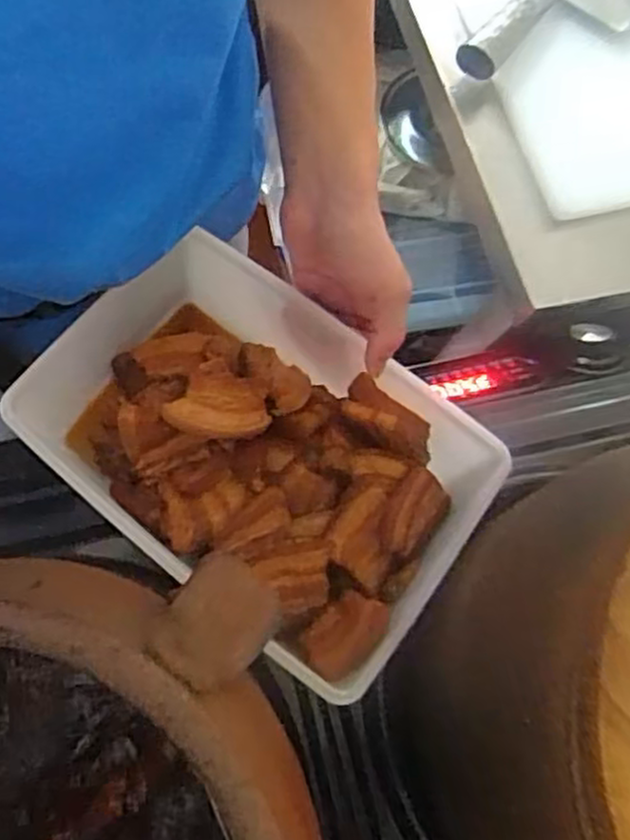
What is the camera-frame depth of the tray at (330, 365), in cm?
47.5
